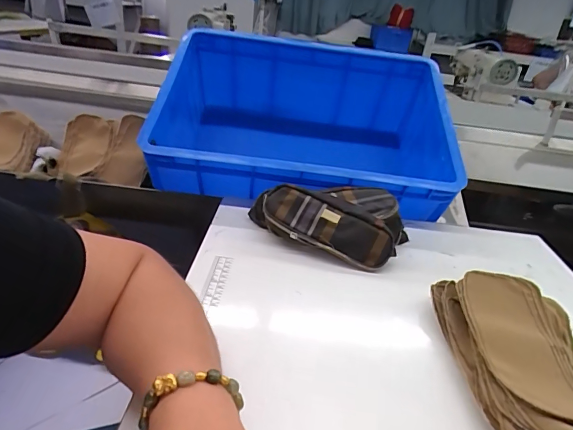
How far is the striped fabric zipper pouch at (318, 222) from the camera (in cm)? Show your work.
Endpoints: (273, 189), (406, 242)
Real size: about 20.8 cm
Size in pixels = sqrt((406 - 273)^2 + (242 - 189)^2) = 143 px
Focal length: about 390 px
Distance from the camera = focal length * real size / size in pixels = 390 * 20.8 / 143 = 56.7 cm
